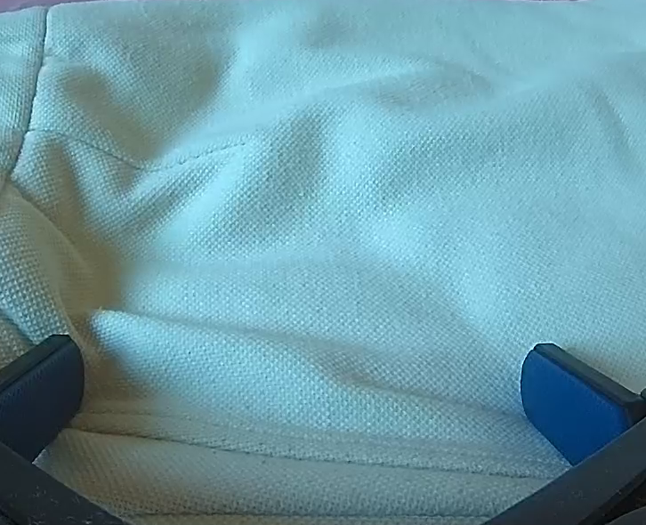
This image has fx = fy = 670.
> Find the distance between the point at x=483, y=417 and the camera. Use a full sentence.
The range from the camera to the point at x=483, y=417 is 5.4 in.
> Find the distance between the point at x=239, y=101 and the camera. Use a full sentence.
The range from the camera to the point at x=239, y=101 is 8.0 in.
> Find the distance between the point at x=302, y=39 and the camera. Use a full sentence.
The range from the camera to the point at x=302, y=39 is 9.0 in.
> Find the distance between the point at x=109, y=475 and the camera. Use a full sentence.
The range from the camera to the point at x=109, y=475 is 5.0 in.
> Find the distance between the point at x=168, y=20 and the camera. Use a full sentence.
The range from the camera to the point at x=168, y=20 is 8.6 in.
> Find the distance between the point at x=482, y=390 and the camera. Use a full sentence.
The range from the camera to the point at x=482, y=390 is 5.6 in.
